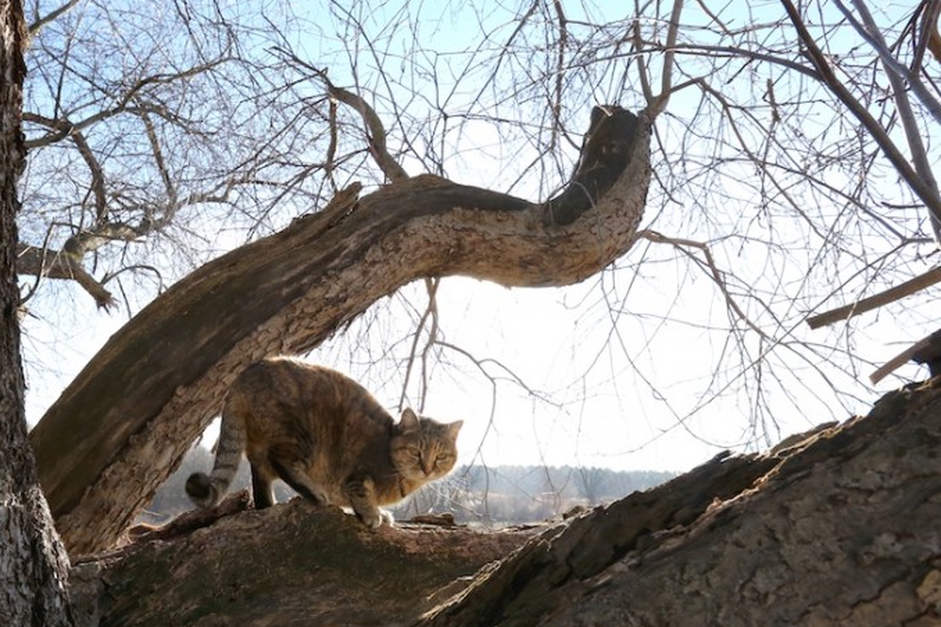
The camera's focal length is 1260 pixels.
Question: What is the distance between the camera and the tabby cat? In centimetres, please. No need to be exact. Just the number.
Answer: 217

